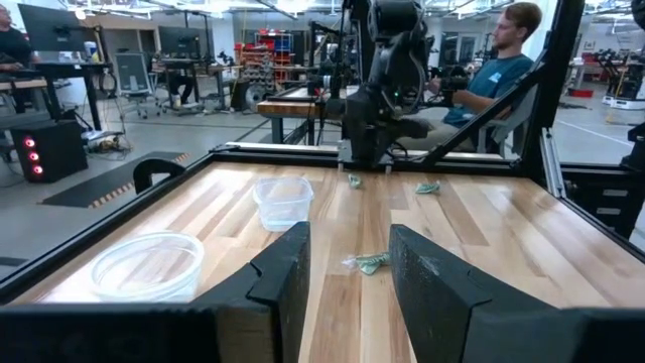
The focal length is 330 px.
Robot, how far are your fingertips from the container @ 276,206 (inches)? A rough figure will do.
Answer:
14
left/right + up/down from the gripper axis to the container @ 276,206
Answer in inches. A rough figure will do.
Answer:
3 to the left and 5 down
